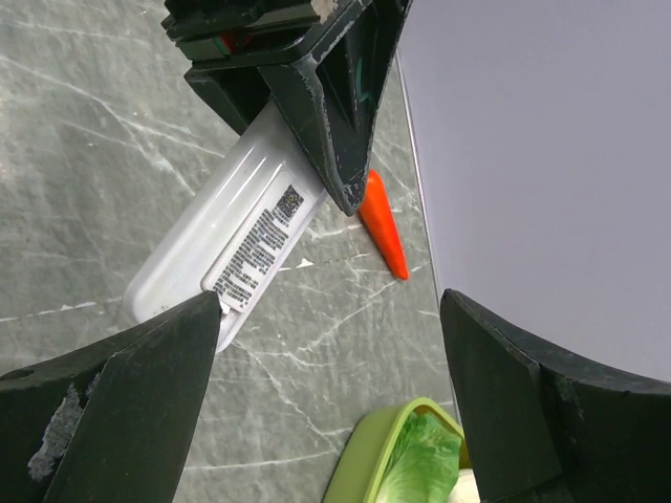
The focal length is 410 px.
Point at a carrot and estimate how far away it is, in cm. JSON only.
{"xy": [375, 214], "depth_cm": 55.4}
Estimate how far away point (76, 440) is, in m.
0.070
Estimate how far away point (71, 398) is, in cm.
6.9
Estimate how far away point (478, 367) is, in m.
0.105
